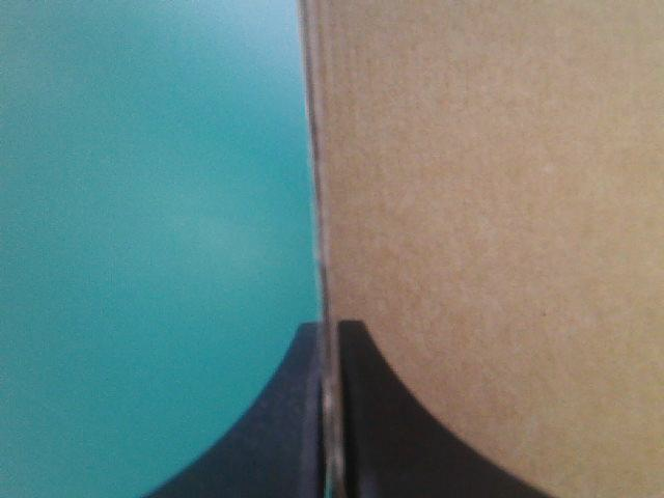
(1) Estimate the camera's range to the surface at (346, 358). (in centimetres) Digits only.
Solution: 9.7
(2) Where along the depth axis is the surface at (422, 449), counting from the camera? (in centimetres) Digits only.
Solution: 6.8
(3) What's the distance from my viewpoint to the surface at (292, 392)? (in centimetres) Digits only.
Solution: 8.6
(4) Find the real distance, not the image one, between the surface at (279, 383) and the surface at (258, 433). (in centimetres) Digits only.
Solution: 1.6
